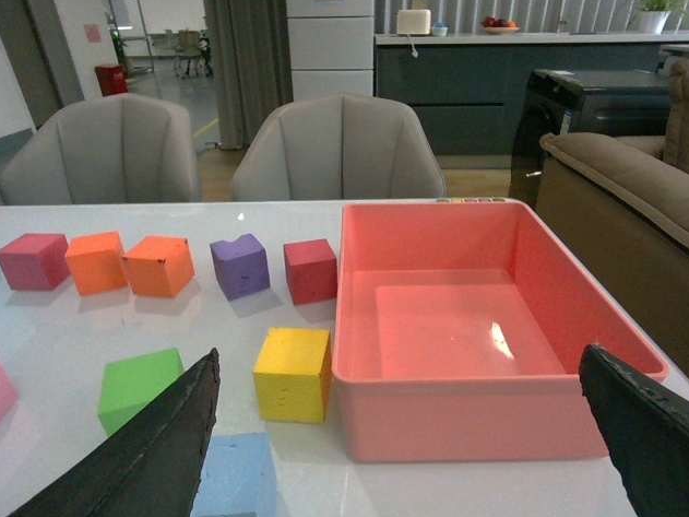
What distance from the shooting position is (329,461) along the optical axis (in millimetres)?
373

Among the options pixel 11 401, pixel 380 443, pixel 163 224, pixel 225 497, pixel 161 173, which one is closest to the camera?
pixel 225 497

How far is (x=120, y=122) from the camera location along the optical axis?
1.087m

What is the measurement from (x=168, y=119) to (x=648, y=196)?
4.044 feet

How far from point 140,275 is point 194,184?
0.500 meters

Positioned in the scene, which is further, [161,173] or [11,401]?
[161,173]

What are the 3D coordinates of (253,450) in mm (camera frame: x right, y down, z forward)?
(-65, 138, 309)

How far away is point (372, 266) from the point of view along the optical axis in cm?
63.6

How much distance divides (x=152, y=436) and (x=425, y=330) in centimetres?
47.0

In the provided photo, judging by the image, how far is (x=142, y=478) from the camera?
0.069 meters

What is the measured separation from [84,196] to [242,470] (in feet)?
3.456

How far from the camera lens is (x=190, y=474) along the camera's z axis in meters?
0.085

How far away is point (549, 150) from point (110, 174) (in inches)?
58.45

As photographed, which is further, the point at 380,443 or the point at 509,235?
the point at 509,235

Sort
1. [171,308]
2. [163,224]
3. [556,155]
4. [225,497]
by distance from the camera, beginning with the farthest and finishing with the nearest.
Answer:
[556,155]
[163,224]
[171,308]
[225,497]

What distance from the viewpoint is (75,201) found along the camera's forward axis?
3.646ft

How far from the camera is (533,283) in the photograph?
21.32 inches

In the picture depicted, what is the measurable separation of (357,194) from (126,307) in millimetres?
654

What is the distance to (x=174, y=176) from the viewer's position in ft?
3.381

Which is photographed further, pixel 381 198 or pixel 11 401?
pixel 381 198

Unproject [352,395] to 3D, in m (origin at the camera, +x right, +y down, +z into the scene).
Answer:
(0.006, 0.100, 0.318)

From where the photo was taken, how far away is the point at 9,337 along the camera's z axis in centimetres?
53.2

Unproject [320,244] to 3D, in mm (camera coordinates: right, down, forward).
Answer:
(-32, -19, 591)
